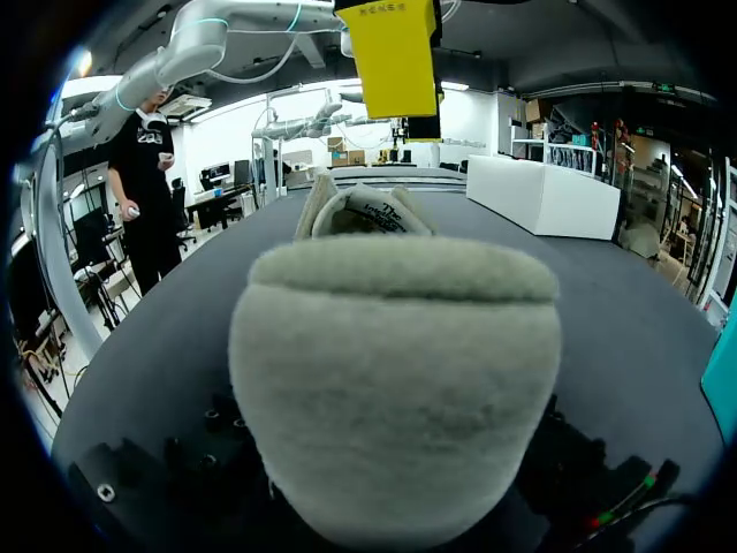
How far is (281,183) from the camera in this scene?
6.197ft

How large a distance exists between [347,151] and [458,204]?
385.7 centimetres

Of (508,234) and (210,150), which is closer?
(508,234)

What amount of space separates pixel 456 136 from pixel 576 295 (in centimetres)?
451.3

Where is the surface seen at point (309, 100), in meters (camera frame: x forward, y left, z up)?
(3.300, 1.383, 3.311)

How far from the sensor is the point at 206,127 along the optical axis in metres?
3.22

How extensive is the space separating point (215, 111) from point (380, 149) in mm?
3750

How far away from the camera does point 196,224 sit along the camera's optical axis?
11.683ft

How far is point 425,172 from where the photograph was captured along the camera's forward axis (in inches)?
65.97

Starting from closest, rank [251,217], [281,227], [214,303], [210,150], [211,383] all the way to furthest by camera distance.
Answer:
[211,383], [214,303], [281,227], [251,217], [210,150]

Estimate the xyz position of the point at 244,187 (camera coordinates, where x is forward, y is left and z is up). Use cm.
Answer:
(176.0, 124.8, 85.5)

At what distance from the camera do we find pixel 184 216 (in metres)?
2.62

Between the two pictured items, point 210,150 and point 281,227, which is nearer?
point 281,227

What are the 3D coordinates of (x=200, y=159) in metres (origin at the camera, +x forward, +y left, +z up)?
(3.483, 3.896, 2.619)

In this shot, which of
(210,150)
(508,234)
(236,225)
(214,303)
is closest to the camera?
(214,303)

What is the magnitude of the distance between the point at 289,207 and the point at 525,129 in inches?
201.48

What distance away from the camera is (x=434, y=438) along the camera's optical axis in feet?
0.13

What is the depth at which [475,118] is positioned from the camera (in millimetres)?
3542

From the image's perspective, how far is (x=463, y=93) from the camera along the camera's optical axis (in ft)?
10.97

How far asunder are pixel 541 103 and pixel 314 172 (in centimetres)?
444.6

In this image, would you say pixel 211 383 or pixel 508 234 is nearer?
pixel 211 383

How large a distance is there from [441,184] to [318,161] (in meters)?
3.52

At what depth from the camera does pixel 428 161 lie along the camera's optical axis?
3552 millimetres
